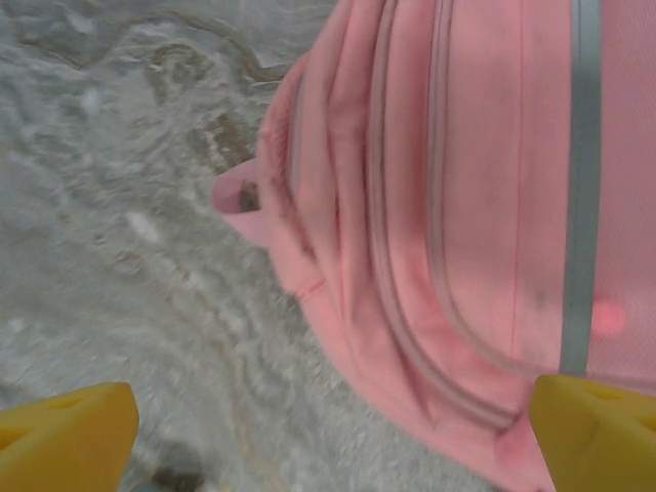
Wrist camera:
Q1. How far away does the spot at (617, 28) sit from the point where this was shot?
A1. Roughly 151 mm.

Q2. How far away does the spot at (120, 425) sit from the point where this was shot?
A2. Roughly 88 mm.

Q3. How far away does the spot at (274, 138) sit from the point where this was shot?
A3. Roughly 212 mm.

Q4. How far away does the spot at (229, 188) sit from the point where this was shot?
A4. Roughly 253 mm.

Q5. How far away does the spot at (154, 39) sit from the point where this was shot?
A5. Roughly 300 mm.

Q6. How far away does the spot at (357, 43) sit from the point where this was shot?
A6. Roughly 195 mm.

